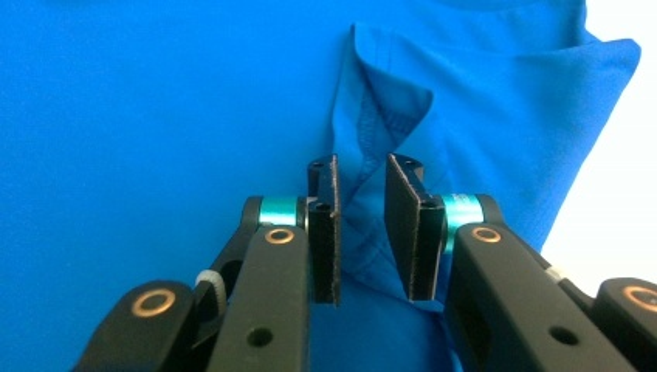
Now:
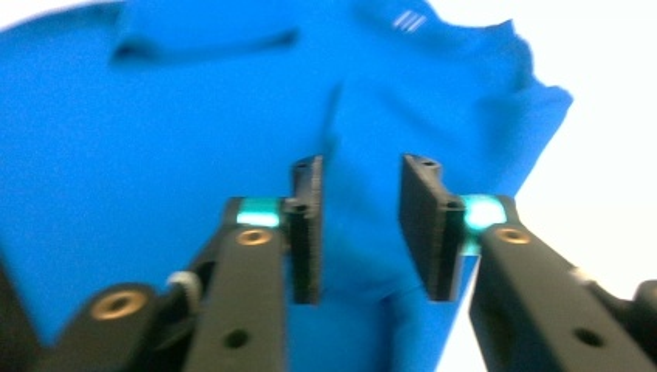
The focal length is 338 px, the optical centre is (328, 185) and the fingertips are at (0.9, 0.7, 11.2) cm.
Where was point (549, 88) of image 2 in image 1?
[607, 38]
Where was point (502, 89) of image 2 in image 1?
[549, 39]
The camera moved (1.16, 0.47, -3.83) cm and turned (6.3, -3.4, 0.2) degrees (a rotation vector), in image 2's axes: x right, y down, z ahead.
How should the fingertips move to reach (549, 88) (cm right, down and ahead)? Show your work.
Same point in image 1: (607, 38)
Lens distortion: small
Corrected for the turn = (607, 38) rotated by (-6.3, 3.4, -0.2) degrees = (629, 73)
Shift in x = 629 - 549 = 80 px
Pixels from centre = 629 - 328 = 301 px
Depth = (focal length · move right - pixels from centre · move ahead) / shift = (338 · 1.16 - 301 · (-3.83)) / 80 = (392.08 - (-1152.83)) / 80 = 1544.91 / 80 = 19.3 cm
Right of the camera ≈ 12.8 cm
Down from the camera ≈ -5.6 cm
From the fingertips = (right, down, depth) - fingertips = (12.8, -5.6, 19.3) - (0.9, 0.7, 11.2) = (11.9, -6.3, 8.1) cm
Is that point where the fingertips would close? no
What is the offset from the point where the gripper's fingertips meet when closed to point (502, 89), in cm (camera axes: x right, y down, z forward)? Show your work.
Same point in image 1: (549, 39)
Lens distortion: small
Corrected for the turn = (549, 39) rotated by (-6.3, 3.4, -0.2) degrees = (568, 76)
Shift in x = 568 - 502 = 66 px
Pixels from centre = 568 - 328 = 240 px
Depth = (focal length · move right - pixels from centre · move ahead) / shift = (338 · 1.16 - 240 · (-3.83)) / 66 = (392.08 - (-919.2)) / 66 = 1311.28 / 66 = 19.9 cm
Right of the camera = (x - centre x) · depth / focal length = (502 - 328) · 19.9 / 338 = 10.2 cm
Down from the camera = (y - centre y) · depth / focal length = (89 - 185) · 19.9 / 338 = -5.7 cm
From the fingertips = (right, down, depth) - fingertips = (10.2, -5.7, 19.9) - (0.9, 0.7, 11.2) = (9.3, -6.4, 8.7) cm
Is that point where the fingertips would close? no
